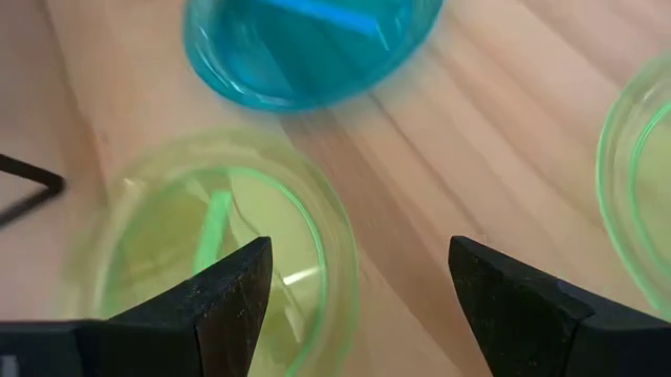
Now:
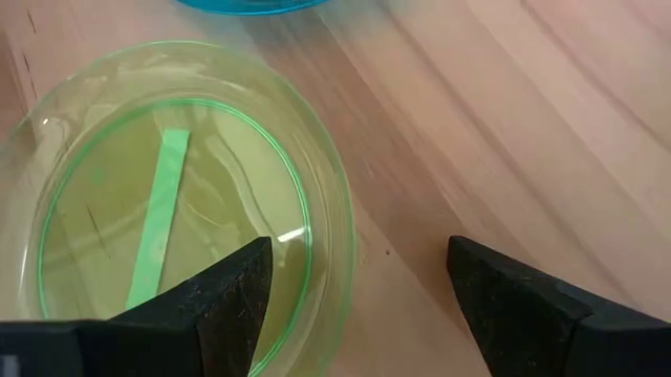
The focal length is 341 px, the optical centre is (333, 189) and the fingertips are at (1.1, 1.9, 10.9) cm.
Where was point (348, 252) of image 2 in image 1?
[353, 287]
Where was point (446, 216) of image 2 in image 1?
[429, 262]
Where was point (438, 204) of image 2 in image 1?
[422, 254]
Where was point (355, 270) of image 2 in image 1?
[359, 300]
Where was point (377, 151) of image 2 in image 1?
[375, 211]
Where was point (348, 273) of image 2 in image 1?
[353, 304]
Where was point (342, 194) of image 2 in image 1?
[348, 240]
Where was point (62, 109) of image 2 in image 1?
[141, 172]
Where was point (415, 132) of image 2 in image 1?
[403, 197]
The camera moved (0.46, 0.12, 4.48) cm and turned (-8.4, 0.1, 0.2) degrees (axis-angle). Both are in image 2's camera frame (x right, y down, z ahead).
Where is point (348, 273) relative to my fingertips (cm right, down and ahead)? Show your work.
In image 1: (353, 304)
Lens distortion: small
Without the rotation = (353, 304) rotated by (8.4, -0.1, -0.2) degrees = (352, 251)
Parallax in y = 251 − 273 = -22 px
Pixels from centre = 251 − 189 = 62 px
Depth = (focal length × move down − pixels from centre × move ahead) / parallax = (341 × 0.12 − 62 × 4.48) / (-22) = (40.92 − 277.76) / (-22) = -236.84 / (-22) = 10.8 cm
Right of the camera = (x − centre x) × depth / focal length = (348 − 333) × 10.8 / 341 = 0.5 cm
Down from the camera = (y − centre y) × depth / focal length = (273 − 189) × 10.8 / 341 = 2.7 cm
From the fingertips = (right, down, depth) − fingertips = (0.5, 2.7, 10.8) − (1.1, 1.9, 10.9) = (-0.6, 0.8, -0.1) cm
Is that point where the fingertips would close? yes
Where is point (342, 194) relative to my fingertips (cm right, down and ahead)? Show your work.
In image 1: (348, 240)
Lens distortion: small
Without the rotation = (348, 240) rotated by (8.4, -0.1, -0.2) degrees = (347, 190)
Parallax in x = 347 − 342 = 5 px, too small to triangulate
Depth by eye ≈ 11.9 cm
Right of the camera = (x − centre x) × depth / focal length = (342 − 333) × 11.9 / 341 = 0.3 cm
Down from the camera = (y − centre y) × depth / focal length = (194 − 189) × 11.9 / 341 = 0.2 cm
From the fingertips = (right, down, depth) − fingertips = (0.3, 0.2, 11.9) − (1.1, 1.9, 10.9) = (-0.8, -1.7, 1.0) cm
Is that point where the fingertips would close? no
